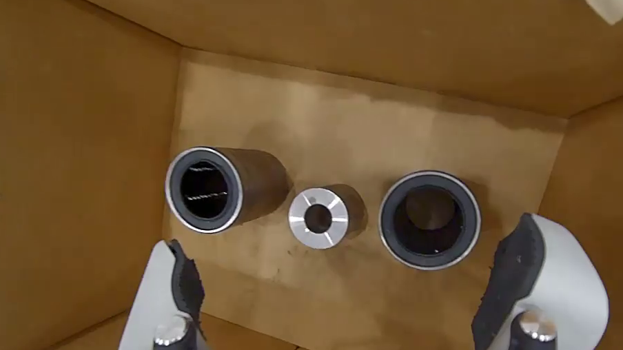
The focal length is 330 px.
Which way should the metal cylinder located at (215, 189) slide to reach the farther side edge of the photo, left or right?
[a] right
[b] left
a
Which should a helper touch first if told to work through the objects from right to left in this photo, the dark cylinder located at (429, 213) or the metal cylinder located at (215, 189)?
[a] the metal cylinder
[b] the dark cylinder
b
